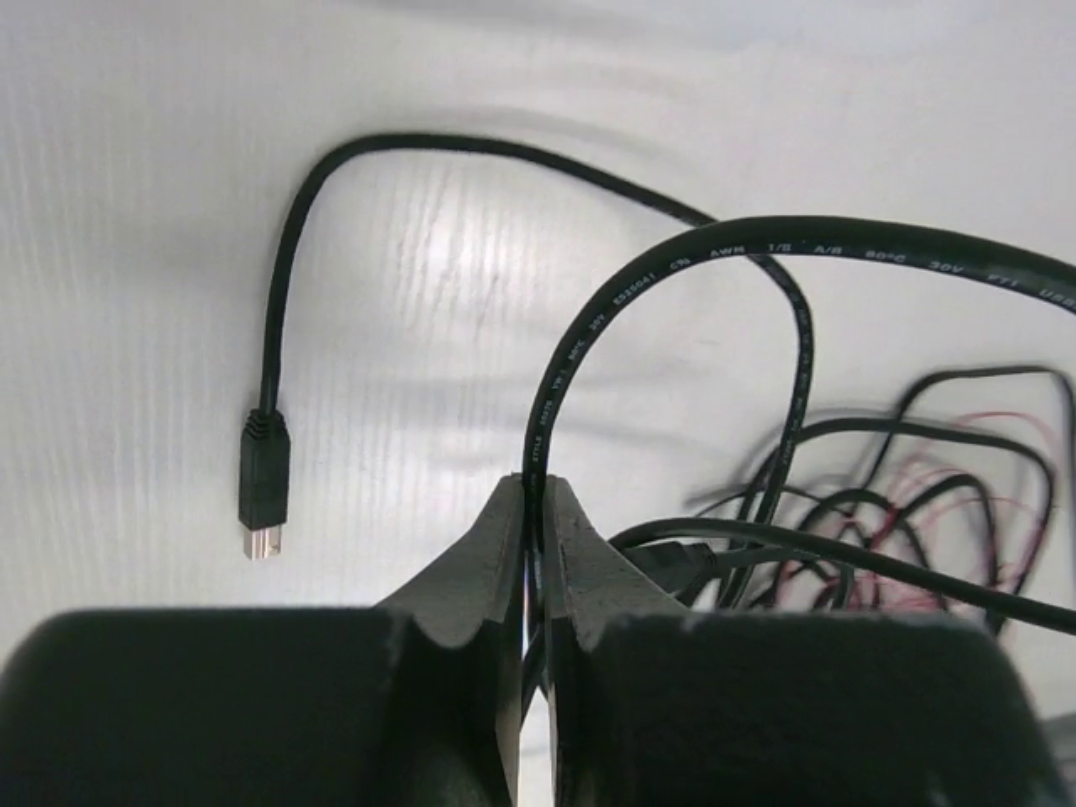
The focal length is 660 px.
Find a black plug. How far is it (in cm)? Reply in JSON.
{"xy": [266, 444], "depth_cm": 21.5}
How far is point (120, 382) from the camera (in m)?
0.201
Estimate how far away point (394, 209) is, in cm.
21.2
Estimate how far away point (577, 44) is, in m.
0.214
